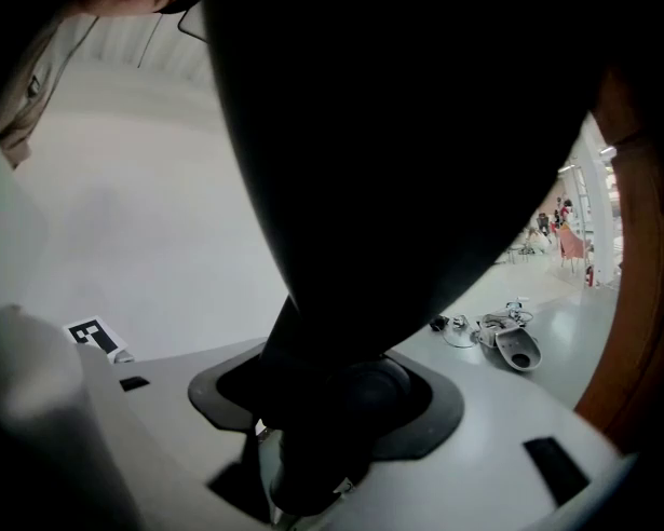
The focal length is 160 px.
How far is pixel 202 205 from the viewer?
0.746 metres

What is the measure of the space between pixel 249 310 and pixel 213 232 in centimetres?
51.7

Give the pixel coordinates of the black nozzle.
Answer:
(392,149)

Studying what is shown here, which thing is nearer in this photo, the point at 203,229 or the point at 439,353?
the point at 203,229

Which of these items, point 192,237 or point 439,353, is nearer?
point 192,237

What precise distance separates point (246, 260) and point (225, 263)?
14.6 centimetres

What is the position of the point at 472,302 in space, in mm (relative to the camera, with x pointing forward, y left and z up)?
(2176, -2294, -626)

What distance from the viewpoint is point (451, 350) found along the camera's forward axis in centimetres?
118.0

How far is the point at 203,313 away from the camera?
69.6cm

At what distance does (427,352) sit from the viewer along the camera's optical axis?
128.4 cm

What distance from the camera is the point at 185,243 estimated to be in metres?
0.667

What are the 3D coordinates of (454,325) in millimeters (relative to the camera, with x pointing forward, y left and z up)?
(1480, -1314, -654)

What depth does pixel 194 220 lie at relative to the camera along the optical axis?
0.717 metres

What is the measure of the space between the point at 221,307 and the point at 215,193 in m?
0.674

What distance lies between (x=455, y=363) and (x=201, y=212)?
2.065 m

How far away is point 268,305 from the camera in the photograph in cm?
104.3

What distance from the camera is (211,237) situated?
790 mm
